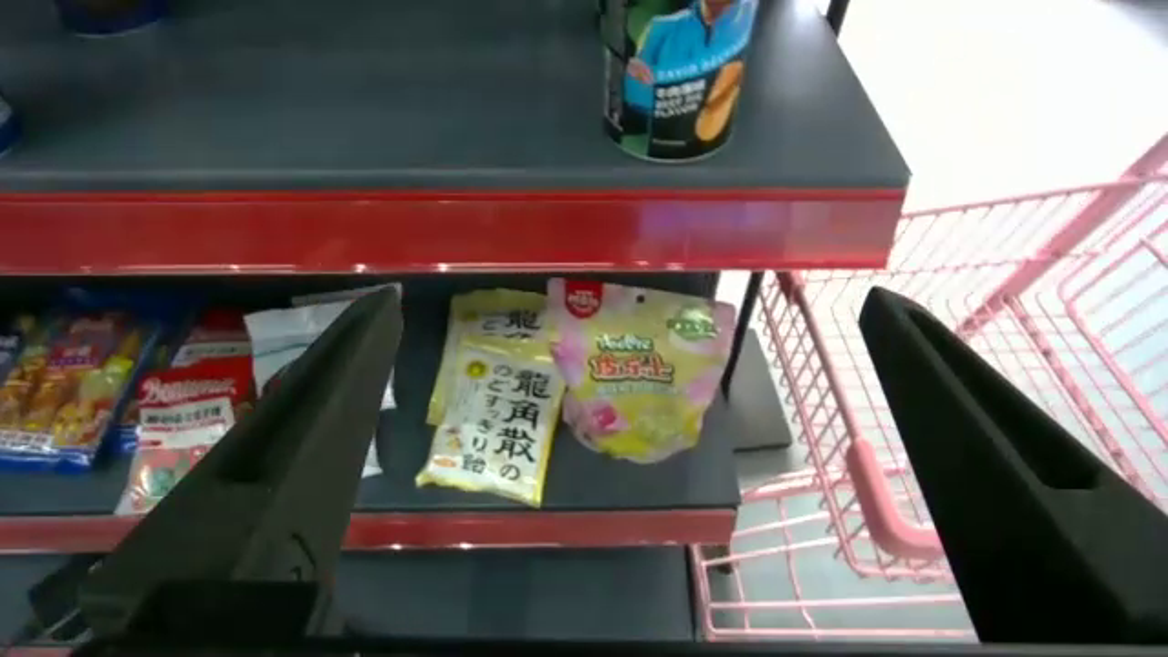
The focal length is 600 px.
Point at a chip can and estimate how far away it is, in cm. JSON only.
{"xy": [676, 42], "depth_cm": 23.6}
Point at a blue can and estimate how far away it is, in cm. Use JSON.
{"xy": [92, 26], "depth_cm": 37.6}
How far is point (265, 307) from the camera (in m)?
0.773
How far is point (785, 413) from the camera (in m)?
1.233
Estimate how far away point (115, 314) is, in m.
0.729
